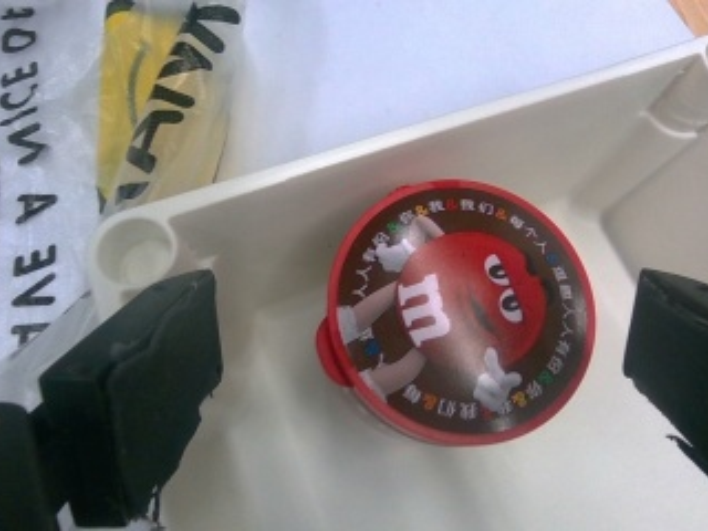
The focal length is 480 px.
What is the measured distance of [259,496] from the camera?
162mm

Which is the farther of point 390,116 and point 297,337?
point 390,116

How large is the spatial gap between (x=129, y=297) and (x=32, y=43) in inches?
6.82

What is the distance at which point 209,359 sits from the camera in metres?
0.086

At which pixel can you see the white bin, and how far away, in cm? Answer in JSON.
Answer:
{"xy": [445, 142], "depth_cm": 12.6}

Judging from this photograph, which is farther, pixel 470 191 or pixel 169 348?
pixel 470 191

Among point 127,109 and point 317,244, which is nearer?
point 317,244

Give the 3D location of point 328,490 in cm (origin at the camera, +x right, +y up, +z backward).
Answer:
(-0.8, -7.6, -16.3)

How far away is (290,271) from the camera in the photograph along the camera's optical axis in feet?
0.525

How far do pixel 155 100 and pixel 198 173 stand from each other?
0.088 feet

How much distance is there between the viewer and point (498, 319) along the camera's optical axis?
0.352 ft

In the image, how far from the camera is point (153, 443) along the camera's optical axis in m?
0.069

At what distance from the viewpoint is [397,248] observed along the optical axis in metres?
0.113

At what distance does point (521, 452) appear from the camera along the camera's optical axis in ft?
0.559

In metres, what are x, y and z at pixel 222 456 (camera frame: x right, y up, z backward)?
(-0.044, -0.064, -0.163)

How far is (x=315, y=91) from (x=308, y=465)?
0.157 metres

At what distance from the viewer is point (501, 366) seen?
10.4 centimetres

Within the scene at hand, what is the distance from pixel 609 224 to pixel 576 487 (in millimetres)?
106
